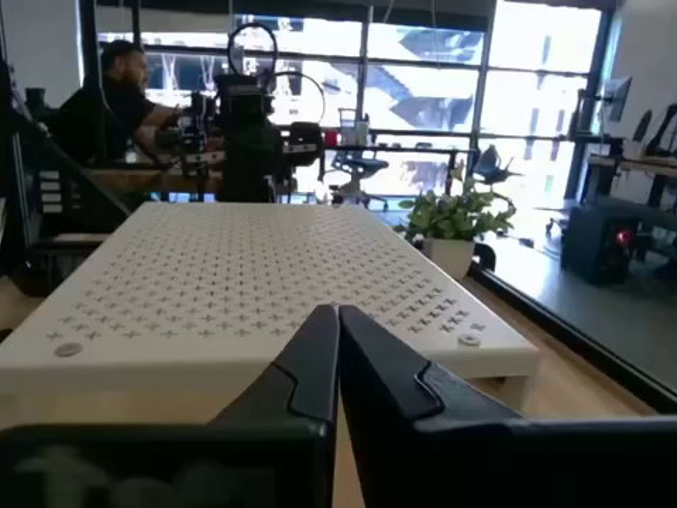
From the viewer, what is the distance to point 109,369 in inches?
6.65

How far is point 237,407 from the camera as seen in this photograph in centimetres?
6.1

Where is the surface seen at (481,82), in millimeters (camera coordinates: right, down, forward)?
(1439, -1735, 4736)

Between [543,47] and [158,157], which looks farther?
[543,47]

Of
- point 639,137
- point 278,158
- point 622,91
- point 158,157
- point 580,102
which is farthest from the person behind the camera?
point 580,102

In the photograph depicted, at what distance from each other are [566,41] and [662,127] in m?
1.54

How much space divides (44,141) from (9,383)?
60.8 centimetres

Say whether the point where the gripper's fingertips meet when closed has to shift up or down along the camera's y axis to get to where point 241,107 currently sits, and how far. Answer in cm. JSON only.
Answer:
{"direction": "up", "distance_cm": 20.5}

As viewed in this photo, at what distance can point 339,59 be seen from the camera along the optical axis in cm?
452.3

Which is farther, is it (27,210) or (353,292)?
(27,210)

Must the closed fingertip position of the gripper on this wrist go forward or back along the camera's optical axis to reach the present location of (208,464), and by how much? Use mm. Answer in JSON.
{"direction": "back", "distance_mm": 75}

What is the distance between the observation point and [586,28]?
4573 mm

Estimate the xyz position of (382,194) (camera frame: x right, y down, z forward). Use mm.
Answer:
(454, -628, 4851)

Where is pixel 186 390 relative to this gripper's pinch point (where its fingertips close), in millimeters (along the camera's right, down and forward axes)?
(-62, 36, 66)

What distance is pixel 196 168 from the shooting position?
0.56 meters

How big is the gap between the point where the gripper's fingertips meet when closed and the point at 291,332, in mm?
101

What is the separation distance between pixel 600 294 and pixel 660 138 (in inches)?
51.42

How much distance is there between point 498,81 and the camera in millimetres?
4737

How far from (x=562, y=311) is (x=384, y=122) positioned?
2622mm

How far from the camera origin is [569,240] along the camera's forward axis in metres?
3.74

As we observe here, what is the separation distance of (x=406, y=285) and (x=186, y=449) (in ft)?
0.80

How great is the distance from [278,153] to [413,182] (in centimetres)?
445.3

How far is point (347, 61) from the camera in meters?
4.54

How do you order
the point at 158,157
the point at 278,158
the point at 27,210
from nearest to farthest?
the point at 278,158
the point at 27,210
the point at 158,157

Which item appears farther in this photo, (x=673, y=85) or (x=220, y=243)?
(x=673, y=85)

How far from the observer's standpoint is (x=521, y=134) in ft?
15.88

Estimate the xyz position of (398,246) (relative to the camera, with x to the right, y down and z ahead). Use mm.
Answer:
(44, -6, 348)
